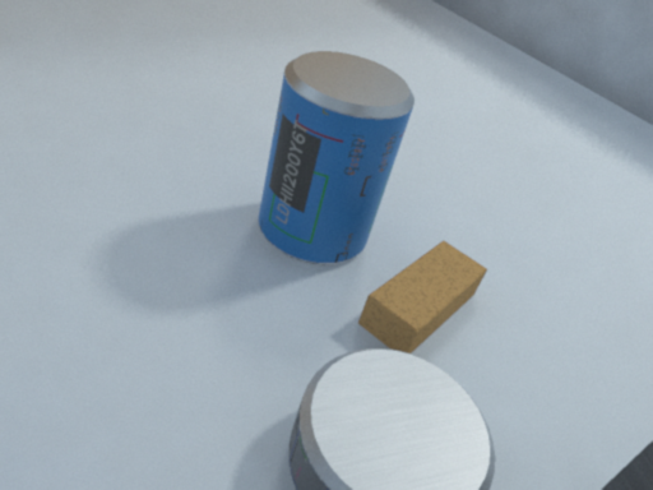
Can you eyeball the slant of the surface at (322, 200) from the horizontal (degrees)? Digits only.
90
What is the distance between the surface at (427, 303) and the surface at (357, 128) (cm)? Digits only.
10
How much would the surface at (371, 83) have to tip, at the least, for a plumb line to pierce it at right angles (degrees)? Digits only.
0
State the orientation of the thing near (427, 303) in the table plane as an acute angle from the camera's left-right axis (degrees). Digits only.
49
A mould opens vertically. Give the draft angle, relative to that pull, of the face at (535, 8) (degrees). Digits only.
0
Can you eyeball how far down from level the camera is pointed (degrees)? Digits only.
39
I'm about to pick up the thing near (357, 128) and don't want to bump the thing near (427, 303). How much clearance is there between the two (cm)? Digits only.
4
